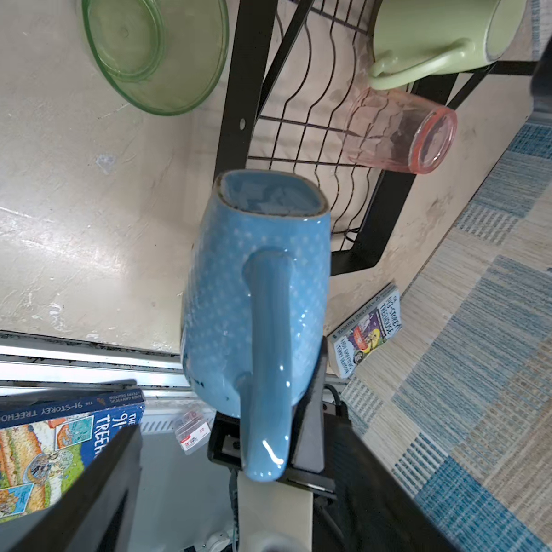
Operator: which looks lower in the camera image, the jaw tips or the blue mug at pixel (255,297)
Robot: the jaw tips
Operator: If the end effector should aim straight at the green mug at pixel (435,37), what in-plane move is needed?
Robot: right 7.3 in, up 5.5 in
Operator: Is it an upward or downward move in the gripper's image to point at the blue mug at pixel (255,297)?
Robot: up
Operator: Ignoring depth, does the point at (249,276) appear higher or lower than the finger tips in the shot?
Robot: higher
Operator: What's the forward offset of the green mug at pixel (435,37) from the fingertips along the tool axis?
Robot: 11.4 in
